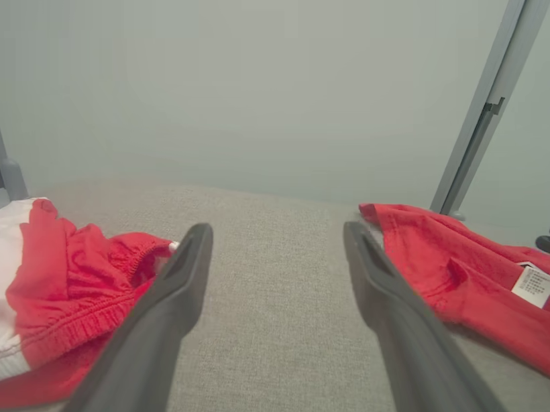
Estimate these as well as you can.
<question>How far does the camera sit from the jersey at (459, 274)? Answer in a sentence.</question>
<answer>I'd say 0.297 meters.</answer>
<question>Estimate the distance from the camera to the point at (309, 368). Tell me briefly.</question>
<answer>Somewhere near 0.213 meters.</answer>
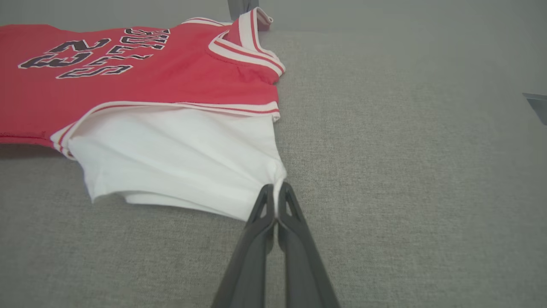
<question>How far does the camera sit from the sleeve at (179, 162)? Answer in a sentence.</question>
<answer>I'd say 0.140 meters.</answer>
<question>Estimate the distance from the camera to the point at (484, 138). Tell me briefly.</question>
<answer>Somewhere near 0.180 meters.</answer>
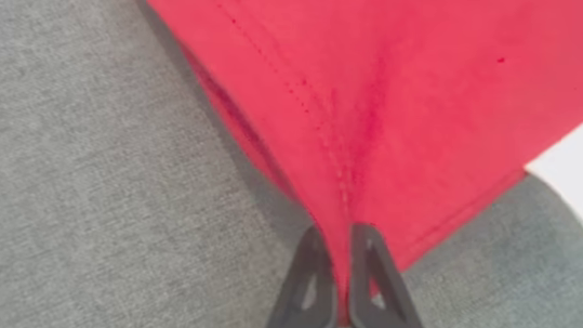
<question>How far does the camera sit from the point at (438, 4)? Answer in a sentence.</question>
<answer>I'd say 0.158 meters.</answer>
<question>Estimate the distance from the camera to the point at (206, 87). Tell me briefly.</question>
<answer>Somewhere near 0.156 meters.</answer>
